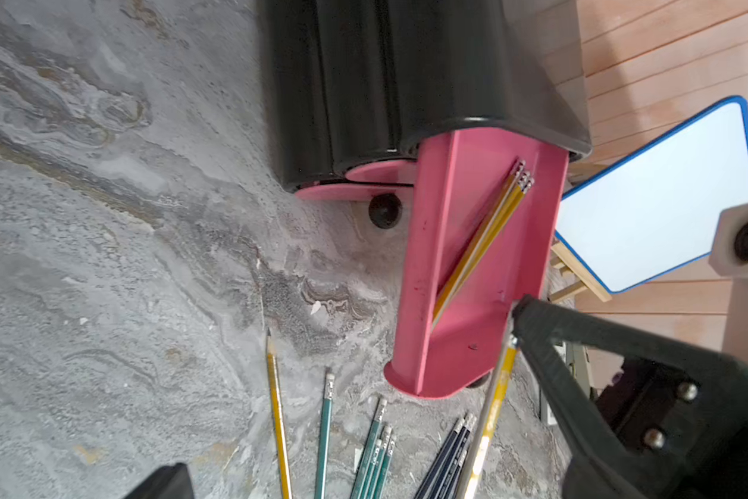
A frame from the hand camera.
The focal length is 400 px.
How far must the end effector move forward until its tips are level with the yellow pencil at (271, 352), in mm? Answer in JSON.
=> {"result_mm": 167}
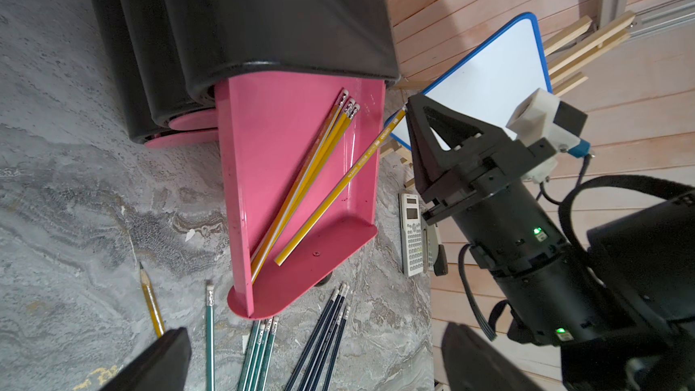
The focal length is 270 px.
How far must the end effector move forward until its tips are level with the yellow pencil at (359, 164), in mm? Answer in JSON.
=> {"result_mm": 164}
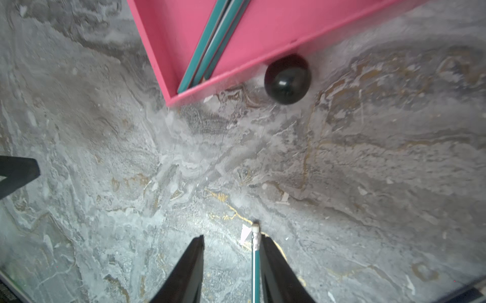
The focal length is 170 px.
How far must the end effector move forward until its tips are level with the round black knob, in mm? Answer in JSON.
=> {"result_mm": 54}
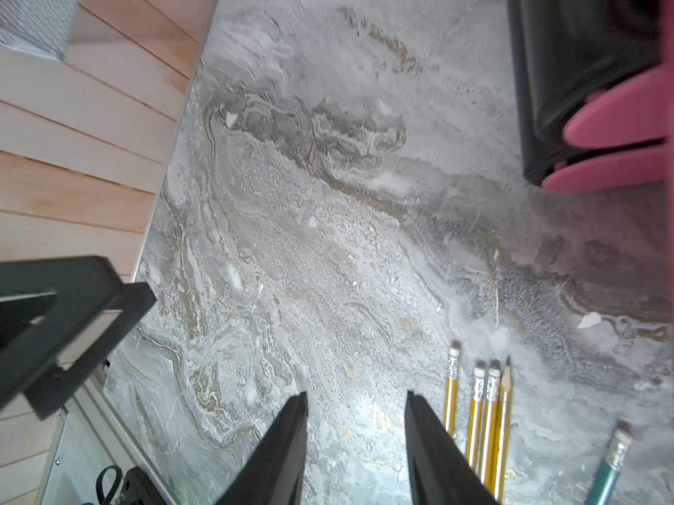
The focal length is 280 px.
How far must the end effector move forward until its tips are level with the teal pencil at (608, 472), in mm? Answer in JSON.
=> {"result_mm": 29}
